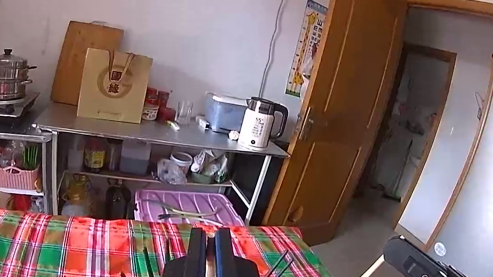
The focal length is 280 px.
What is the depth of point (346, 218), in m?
2.537
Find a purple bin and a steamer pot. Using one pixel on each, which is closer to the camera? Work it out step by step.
Purple bin: pixel (188, 204), depth ≈ 148.5 cm
Steamer pot: pixel (4, 74), depth ≈ 92.8 cm
Compare the depths: 92.8 < 148.5
Closer: steamer pot
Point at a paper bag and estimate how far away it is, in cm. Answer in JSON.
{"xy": [115, 86], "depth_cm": 118.1}
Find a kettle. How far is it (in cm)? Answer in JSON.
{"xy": [261, 125], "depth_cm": 128.8}
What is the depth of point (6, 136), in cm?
88.1
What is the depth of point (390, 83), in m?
1.609
